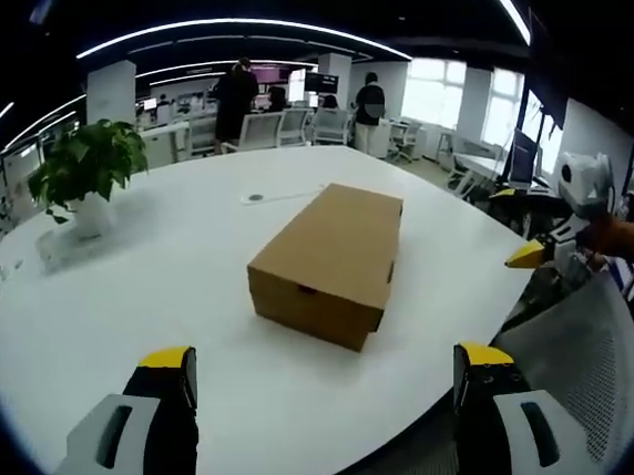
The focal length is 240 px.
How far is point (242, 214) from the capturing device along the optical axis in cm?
53.5

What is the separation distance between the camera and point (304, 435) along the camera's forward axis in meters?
0.172

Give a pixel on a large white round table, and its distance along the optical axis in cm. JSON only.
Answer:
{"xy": [185, 248], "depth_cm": 41.1}

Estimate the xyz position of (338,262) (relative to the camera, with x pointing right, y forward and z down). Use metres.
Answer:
(0.025, 0.266, 0.029)

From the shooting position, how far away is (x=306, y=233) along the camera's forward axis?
0.314m

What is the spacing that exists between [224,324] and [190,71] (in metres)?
7.162

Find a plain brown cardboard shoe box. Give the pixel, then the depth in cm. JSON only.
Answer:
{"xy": [333, 262], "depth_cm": 26.6}

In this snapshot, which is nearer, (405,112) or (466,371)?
(466,371)

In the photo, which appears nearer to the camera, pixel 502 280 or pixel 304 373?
pixel 304 373

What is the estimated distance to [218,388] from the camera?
0.206 metres

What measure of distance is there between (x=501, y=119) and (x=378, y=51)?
3506mm

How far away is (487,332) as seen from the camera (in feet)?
0.908

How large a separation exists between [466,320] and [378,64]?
23.382 feet

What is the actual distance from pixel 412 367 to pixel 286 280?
19.0 centimetres

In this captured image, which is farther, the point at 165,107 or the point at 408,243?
the point at 165,107

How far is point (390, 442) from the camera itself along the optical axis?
0.536ft

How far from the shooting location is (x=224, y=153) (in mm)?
2131

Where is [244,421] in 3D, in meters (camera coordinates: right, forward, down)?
(-0.078, 0.178, 0.189)

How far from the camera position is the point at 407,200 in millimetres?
674
